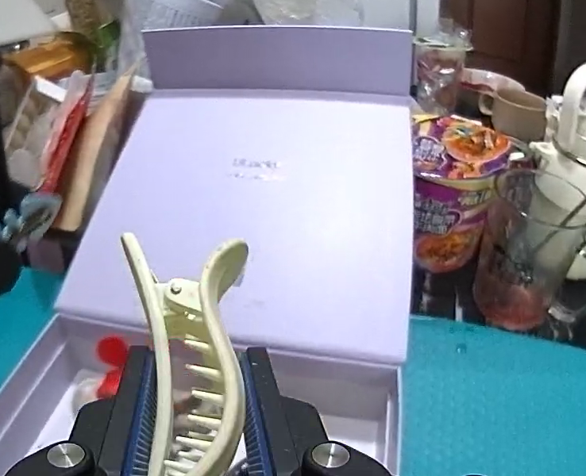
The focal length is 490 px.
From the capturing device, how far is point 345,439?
11.16 inches

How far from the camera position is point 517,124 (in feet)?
2.045

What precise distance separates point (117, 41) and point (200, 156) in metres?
0.315

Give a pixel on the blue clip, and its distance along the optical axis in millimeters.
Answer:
(32, 215), 149 millimeters

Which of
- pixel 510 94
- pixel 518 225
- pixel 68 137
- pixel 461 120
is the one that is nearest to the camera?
pixel 518 225

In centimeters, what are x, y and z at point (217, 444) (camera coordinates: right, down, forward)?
(-1.4, 4.2, 9.2)

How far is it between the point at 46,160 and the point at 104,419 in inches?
13.51

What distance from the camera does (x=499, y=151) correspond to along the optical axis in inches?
15.67

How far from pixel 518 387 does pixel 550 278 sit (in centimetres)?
8.7

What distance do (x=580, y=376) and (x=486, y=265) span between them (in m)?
0.118

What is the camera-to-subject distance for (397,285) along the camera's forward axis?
28.9 cm

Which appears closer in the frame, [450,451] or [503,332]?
[450,451]

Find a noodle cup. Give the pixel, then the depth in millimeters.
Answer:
[453, 182], 372 millimeters

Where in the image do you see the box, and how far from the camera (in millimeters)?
[17, 396], 250 millimeters

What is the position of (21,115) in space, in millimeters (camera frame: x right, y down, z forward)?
(-247, -115, 390)

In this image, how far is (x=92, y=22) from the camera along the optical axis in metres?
0.545

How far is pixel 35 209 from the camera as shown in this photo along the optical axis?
0.149 m

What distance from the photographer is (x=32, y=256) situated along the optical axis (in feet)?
1.310

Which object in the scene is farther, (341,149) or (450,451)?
(341,149)

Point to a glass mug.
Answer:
[535,262]

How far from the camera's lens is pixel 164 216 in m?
0.327

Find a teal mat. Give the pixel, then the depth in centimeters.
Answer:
(541,451), 26.6 centimeters
